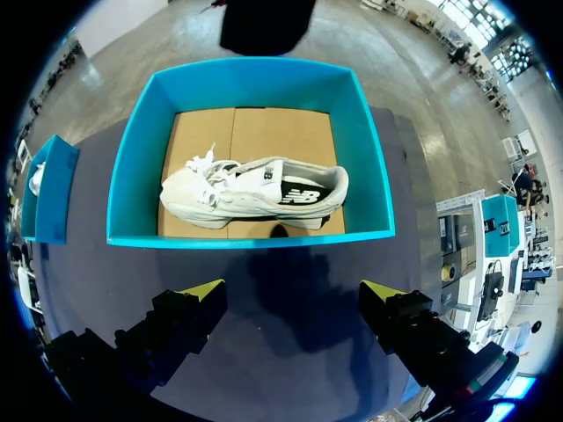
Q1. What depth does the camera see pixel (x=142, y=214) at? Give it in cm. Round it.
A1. Roughly 23 centimetres

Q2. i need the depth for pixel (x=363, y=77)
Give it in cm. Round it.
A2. Roughly 151 centimetres

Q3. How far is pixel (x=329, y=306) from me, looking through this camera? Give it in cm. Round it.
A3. Roughly 31 centimetres

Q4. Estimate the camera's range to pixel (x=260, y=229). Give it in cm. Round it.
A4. Roughly 31 centimetres

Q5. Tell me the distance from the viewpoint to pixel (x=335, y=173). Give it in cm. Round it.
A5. Roughly 23 centimetres

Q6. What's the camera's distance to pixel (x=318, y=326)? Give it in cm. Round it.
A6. Roughly 31 centimetres

